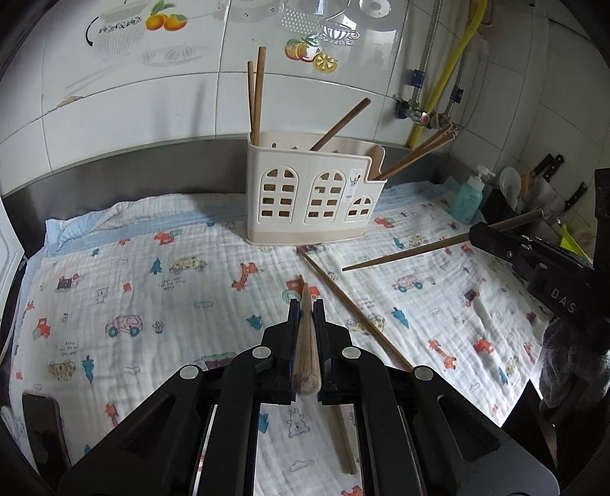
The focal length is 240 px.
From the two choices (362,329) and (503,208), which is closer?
(362,329)

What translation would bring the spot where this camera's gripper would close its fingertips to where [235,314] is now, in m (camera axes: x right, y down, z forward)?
(-0.078, 0.039, 0.107)

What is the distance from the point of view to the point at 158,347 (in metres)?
0.186

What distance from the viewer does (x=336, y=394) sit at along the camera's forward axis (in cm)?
6.4

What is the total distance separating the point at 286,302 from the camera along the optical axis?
0.263 meters

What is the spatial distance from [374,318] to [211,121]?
372mm

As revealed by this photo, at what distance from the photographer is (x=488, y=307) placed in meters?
0.302

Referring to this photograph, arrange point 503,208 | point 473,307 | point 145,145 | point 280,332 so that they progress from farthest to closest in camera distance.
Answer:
1. point 503,208
2. point 473,307
3. point 145,145
4. point 280,332

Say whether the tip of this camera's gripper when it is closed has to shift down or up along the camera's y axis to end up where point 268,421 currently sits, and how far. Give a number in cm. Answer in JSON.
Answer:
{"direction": "down", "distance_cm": 11.8}

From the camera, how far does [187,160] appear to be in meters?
0.316

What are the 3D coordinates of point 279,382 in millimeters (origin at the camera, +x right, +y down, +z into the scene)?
(-9, 44, 67)

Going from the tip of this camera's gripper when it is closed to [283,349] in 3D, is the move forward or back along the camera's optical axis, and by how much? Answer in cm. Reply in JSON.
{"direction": "back", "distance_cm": 5.0}

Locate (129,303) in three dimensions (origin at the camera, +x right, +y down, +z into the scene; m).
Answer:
(-0.208, 0.066, 0.210)

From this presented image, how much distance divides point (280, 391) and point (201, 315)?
0.645ft

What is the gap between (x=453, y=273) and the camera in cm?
35.3

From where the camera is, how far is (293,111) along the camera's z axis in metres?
0.361

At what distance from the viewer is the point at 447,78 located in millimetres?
352

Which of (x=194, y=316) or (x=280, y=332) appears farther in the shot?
(x=194, y=316)

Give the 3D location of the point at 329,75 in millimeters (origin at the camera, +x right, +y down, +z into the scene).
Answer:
(38, -300, 333)

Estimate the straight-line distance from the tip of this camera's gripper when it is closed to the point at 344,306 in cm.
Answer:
15.3

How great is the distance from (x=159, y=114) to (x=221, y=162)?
0.136 metres

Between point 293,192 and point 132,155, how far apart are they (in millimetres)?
262

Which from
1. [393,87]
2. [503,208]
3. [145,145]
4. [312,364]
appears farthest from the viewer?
[503,208]

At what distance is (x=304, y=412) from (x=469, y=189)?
57.7cm

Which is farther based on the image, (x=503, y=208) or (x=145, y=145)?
(x=503, y=208)

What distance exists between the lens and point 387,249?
1.210 feet

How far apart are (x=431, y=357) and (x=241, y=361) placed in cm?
25.1
